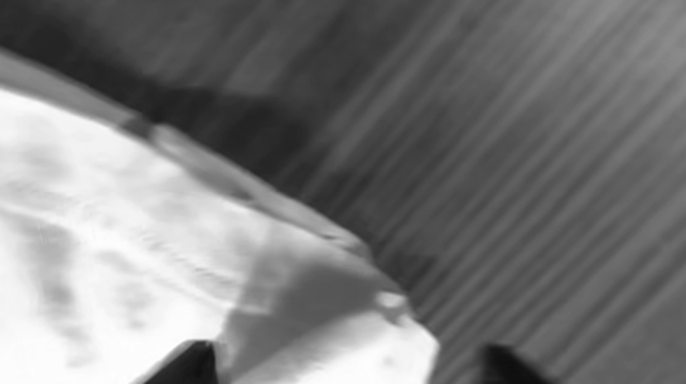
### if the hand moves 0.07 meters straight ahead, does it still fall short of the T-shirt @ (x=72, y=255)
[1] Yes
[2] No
2

